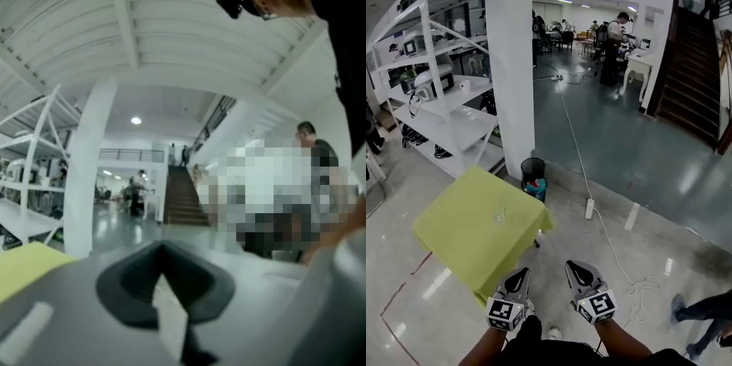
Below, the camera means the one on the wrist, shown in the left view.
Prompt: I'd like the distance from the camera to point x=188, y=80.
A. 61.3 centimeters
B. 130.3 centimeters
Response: B

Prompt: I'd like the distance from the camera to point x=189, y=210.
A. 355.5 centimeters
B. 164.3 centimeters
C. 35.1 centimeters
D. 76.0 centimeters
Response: A

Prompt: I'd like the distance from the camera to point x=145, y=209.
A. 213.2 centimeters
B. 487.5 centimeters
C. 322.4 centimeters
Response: C

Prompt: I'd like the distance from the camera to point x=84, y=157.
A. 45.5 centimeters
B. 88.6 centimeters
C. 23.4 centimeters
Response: B

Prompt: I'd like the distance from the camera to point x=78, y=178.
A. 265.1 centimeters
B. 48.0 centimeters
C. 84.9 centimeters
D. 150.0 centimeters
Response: C

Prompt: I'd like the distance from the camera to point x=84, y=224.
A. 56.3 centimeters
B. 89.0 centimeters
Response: B

